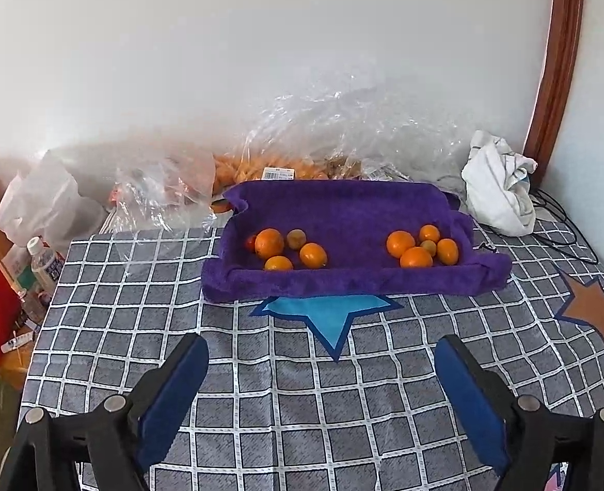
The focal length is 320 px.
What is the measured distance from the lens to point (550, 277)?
38.2 cm

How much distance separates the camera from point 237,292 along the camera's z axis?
368 mm

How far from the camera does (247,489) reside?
0.21 metres

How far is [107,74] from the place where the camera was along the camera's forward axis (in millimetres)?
480

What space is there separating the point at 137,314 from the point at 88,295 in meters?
0.10

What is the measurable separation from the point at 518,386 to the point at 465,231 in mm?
241

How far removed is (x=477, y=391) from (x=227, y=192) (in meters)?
0.47

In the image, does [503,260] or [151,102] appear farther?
[151,102]

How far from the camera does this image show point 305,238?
1.400ft

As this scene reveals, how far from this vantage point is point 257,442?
0.792 feet

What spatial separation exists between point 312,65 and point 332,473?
0.61 m

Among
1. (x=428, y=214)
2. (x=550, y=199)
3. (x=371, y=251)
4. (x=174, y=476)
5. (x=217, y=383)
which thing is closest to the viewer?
(x=174, y=476)

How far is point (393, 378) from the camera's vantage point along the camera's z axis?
292 millimetres

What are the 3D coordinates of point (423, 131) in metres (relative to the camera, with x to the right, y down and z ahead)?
(0.224, -0.215, 0.536)

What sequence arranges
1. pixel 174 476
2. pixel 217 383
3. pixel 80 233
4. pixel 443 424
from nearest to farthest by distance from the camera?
pixel 174 476 → pixel 443 424 → pixel 217 383 → pixel 80 233

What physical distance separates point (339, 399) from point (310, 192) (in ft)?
1.08

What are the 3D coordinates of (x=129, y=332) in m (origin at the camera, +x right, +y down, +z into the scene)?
(-0.206, 0.101, 0.328)

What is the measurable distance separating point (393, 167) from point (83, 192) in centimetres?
69.2

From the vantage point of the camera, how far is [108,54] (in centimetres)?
45.7

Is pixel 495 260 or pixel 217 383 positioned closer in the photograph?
pixel 217 383

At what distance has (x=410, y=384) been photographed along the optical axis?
11.27 inches

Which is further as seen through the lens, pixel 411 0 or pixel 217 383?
pixel 411 0

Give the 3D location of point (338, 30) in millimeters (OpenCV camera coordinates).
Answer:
(61, -396, 484)
